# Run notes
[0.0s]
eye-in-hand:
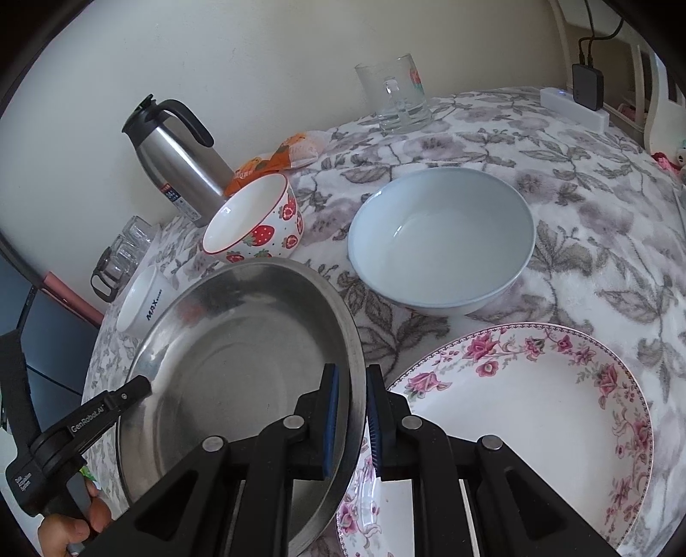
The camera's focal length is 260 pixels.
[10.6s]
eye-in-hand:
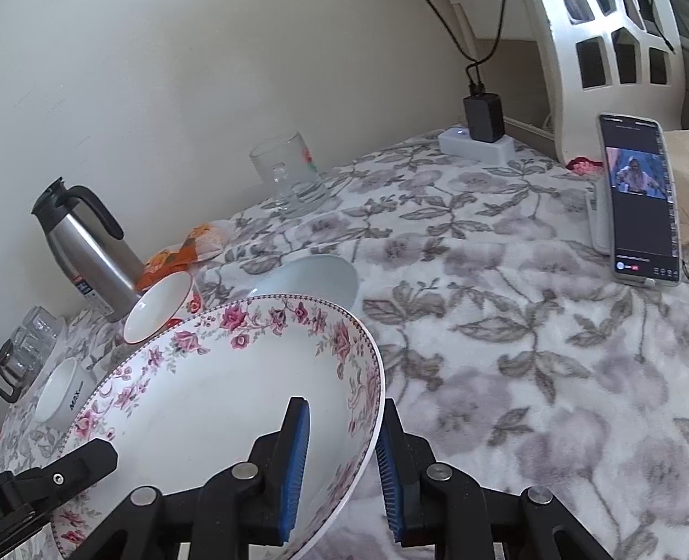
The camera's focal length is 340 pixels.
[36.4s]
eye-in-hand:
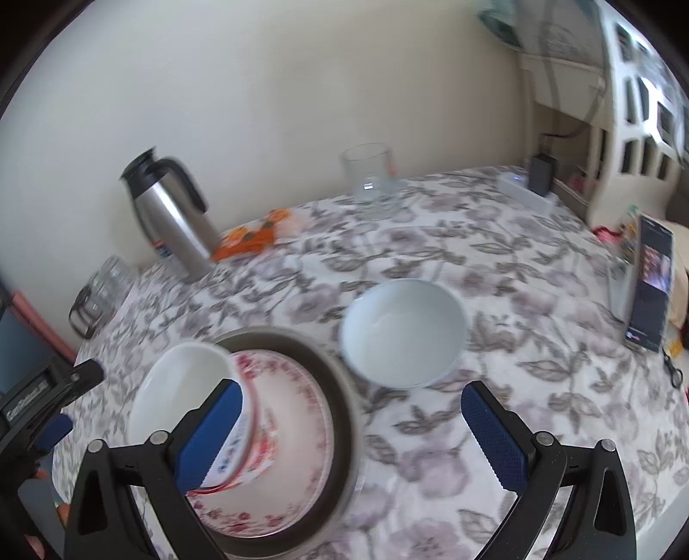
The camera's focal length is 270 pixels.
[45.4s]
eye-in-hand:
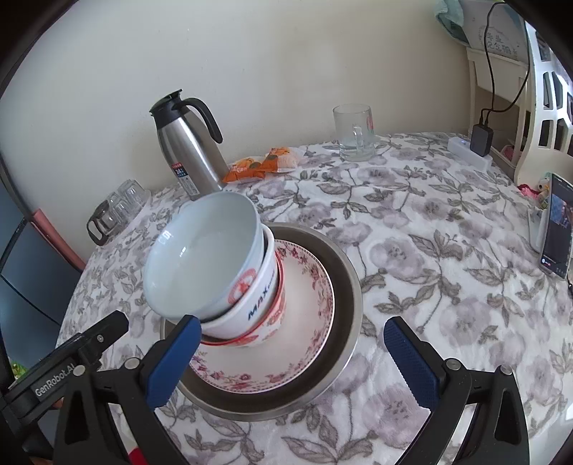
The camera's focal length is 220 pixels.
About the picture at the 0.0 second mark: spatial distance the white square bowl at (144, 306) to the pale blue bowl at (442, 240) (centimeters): 34.1
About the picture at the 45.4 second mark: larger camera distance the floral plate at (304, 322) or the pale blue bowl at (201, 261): floral plate
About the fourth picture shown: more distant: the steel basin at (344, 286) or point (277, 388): steel basin at (344, 286)
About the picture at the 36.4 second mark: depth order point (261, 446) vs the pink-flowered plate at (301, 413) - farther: pink-flowered plate at (301, 413)
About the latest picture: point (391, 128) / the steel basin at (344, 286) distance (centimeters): 53.8
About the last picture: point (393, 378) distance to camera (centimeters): 18.1
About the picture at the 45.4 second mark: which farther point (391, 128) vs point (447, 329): point (391, 128)
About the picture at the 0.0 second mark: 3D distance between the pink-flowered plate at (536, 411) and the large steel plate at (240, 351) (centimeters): 20.1
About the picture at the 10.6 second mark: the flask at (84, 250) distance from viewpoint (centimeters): 44.2
